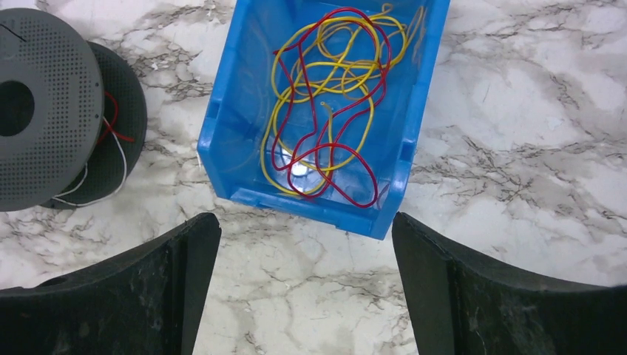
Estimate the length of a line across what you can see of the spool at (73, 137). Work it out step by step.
True span ≈ 18.8 cm
Edge pixels: (73, 29), (73, 207)
Span in the image = 207 − 29 = 178 px
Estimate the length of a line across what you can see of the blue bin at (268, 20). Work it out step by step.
True span ≈ 15.0 cm
Edge pixels: (218, 70), (420, 121)
Span in the image = √((420 − 218)² + (121 − 70)²) = 208 px
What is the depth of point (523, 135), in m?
0.312
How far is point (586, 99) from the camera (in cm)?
30.7
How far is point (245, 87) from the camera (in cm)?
26.5
